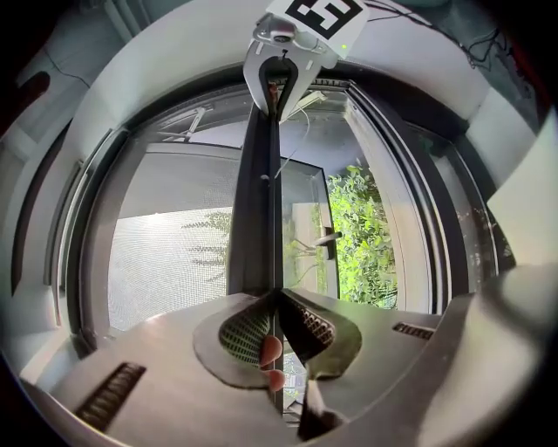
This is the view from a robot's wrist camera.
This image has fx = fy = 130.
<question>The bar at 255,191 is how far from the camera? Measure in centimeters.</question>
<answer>Estimated at 12.6 cm.</answer>
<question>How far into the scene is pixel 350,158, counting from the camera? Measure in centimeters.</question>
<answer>Roughly 60.5 cm from the viewpoint.</answer>
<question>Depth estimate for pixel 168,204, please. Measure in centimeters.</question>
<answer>Depth: 35.3 cm.</answer>
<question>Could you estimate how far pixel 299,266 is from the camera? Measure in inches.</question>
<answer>It's roughly 17.4 in from the lens.</answer>
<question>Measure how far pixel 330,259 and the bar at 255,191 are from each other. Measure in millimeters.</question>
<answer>They're about 425 mm apart.</answer>
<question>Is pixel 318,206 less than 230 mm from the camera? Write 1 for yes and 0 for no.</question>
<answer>0</answer>
